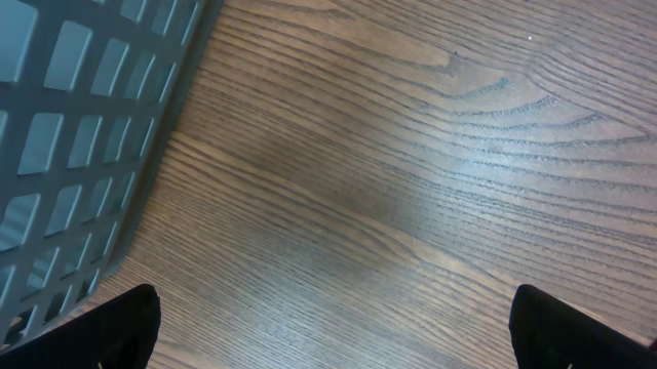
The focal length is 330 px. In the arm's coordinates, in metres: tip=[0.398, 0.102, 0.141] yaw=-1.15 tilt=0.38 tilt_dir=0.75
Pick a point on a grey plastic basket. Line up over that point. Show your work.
Grey plastic basket: at (101, 55)
Where the gripper would land: (355, 212)
Offset right in the image ≈ -0.106 m
Offset up in the image ≈ 0.084 m
Image right, in the arm's axes = (cos(yaw), sin(yaw)) = (cos(-1.15), sin(-1.15)) = (0.408, -0.913)
Image up, in the arm's axes = (-sin(yaw), cos(yaw)) = (0.913, 0.408)
Move = offset right × image right + offset up × image up = -0.106 × (0.408, -0.913) + 0.084 × (0.913, 0.408) = (0.033, 0.131) m
Target = tip + move = (0.398, 0.102) + (0.033, 0.131) = (0.431, 0.233) m
Length of the move = √(0.033² + 0.131²) = 0.135 m
Already lined up (within 0.02 m)? 0.135 ≥ 0.02, so no
